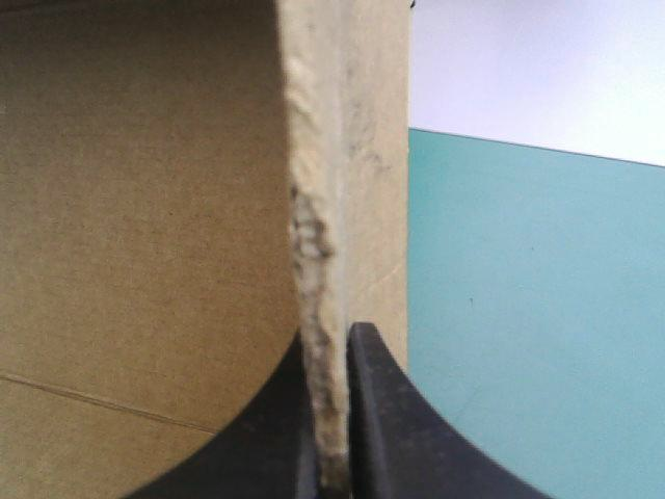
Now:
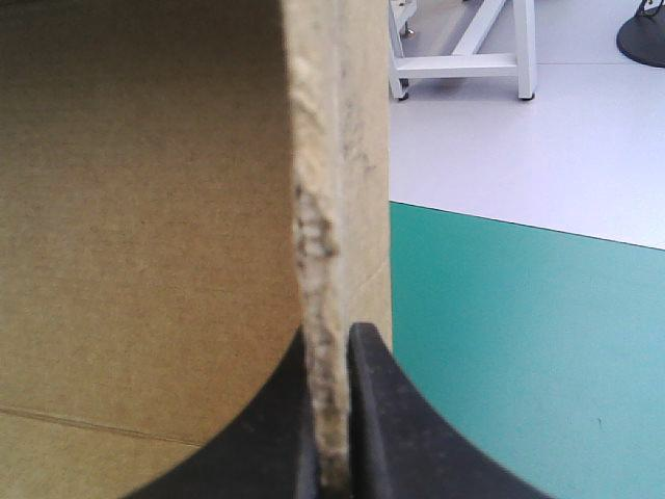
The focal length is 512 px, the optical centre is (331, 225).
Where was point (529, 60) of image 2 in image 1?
out of view
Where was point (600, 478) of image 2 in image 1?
[475, 347]
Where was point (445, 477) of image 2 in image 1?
on the gripper
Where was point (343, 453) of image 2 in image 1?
moved
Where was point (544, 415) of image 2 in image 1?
[428, 298]
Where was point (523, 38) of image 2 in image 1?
out of view
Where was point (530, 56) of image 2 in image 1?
out of view
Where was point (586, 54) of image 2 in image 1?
out of view
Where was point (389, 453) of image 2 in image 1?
on the gripper
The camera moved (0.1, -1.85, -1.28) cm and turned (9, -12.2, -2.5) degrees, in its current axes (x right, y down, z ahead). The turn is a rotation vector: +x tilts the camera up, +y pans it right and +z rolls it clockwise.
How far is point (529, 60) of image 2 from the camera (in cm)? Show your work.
In image 1: out of view, so can't triangulate
Estimated depth ~ 202.3 cm
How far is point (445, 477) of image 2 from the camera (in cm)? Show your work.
In image 1: it moves with the camera, so can't triangulate
Estimated depth ~ 6.3 cm
